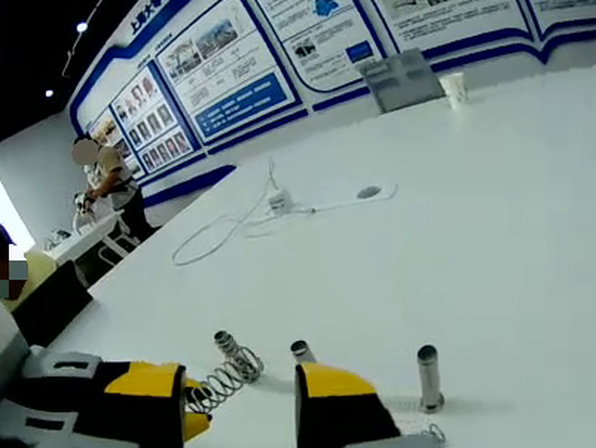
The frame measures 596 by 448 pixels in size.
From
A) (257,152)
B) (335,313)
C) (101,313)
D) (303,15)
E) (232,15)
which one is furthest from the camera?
(257,152)

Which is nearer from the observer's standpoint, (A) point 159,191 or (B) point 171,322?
(B) point 171,322

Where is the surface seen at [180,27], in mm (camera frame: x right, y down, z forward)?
(-975, -1774, 2254)

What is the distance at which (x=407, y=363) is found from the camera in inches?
8.21

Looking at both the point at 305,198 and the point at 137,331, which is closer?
the point at 137,331

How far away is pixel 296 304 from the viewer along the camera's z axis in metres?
0.33

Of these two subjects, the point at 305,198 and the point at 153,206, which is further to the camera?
the point at 153,206

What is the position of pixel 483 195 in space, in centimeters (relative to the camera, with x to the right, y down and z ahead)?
(23.8, -3.4, 34.6)

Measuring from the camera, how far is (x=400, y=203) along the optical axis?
0.43 metres

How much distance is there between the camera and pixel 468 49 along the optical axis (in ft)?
5.12

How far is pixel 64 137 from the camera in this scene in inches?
146.49

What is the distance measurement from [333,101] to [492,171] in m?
2.00

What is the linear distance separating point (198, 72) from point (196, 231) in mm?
2326

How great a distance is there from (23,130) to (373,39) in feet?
15.58

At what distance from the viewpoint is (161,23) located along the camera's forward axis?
7.485ft

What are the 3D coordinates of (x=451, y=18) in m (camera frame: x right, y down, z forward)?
(1.035, -1.253, 1.487)

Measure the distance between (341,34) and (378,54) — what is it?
28.6cm

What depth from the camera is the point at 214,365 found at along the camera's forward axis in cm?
28.9

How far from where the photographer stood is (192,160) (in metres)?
3.17

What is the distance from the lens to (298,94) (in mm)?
2276

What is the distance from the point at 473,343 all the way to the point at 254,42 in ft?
8.13

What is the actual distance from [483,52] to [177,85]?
2.65 m

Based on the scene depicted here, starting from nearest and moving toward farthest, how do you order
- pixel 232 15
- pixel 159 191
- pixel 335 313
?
1. pixel 335 313
2. pixel 232 15
3. pixel 159 191
